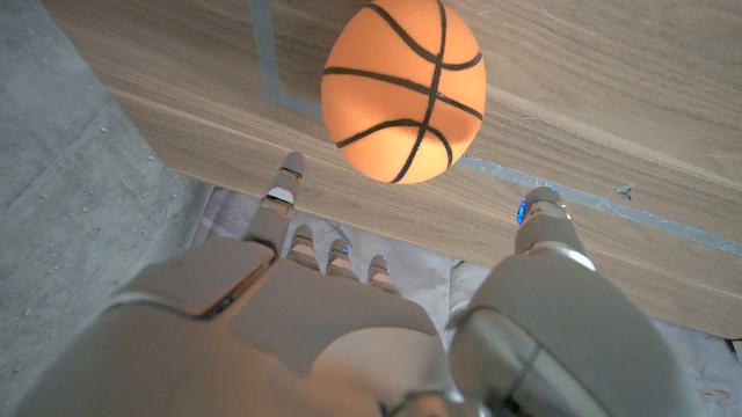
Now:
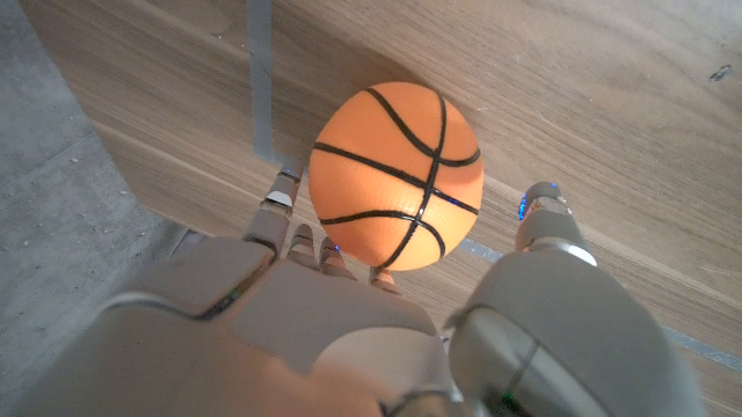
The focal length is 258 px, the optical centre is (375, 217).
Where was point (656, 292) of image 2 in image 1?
[664, 187]
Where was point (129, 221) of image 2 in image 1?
[161, 185]
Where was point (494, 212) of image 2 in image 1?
[501, 125]
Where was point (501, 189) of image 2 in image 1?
[507, 99]
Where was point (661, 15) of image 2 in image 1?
out of view
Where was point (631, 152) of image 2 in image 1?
[639, 37]
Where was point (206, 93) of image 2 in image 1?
[211, 40]
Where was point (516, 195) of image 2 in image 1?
[522, 104]
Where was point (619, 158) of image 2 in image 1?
[627, 46]
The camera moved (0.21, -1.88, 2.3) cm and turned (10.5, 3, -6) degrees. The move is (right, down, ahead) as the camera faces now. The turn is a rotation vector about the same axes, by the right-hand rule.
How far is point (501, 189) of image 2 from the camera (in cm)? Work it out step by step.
Match in image 1: (507, 99)
Lens distortion: small, but non-square pixels can throw off triangulation
Estimated depth: about 23.3 cm
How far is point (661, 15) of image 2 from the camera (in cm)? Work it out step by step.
Match in image 1: out of view, so can't triangulate
Estimated depth: about 13.5 cm
